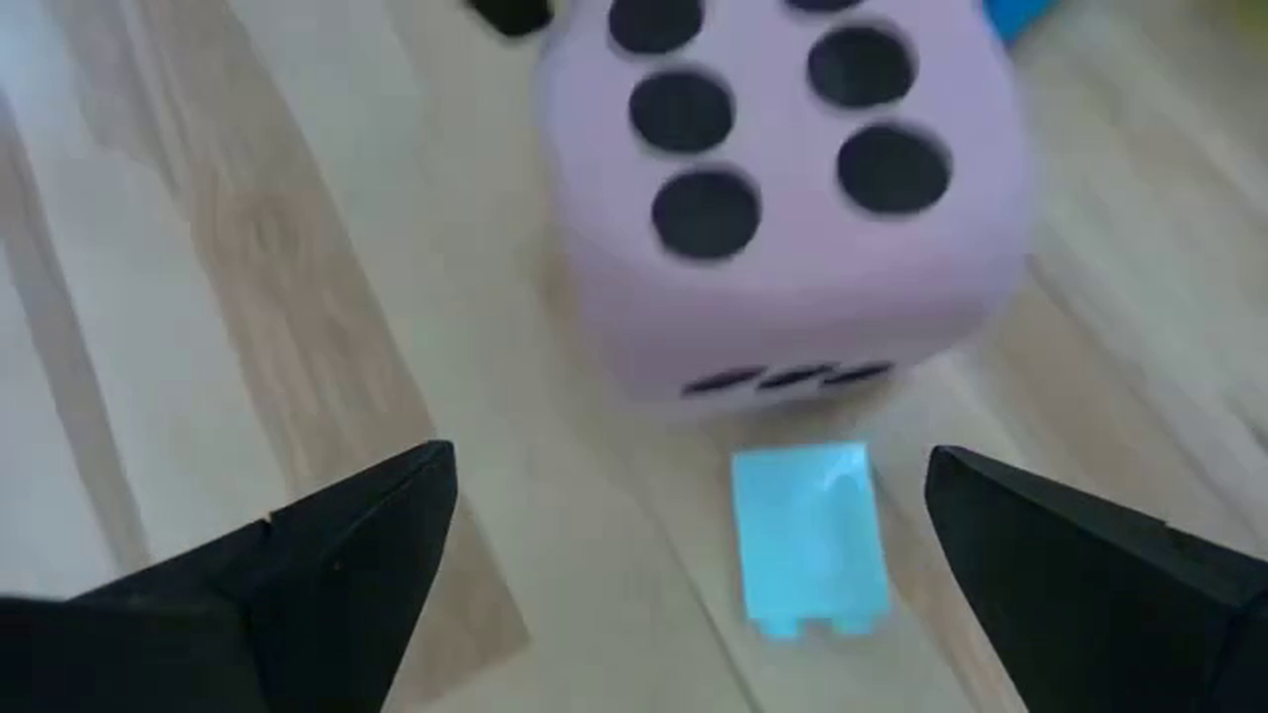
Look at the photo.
<question>What distance separates the small pale blue block from the camera? Answer in m.</question>
<answer>The small pale blue block lies at roughly 0.148m from the camera.</answer>
<question>Is the small pale blue block small enough across to fit a 0.013m opening?</question>
<answer>no</answer>
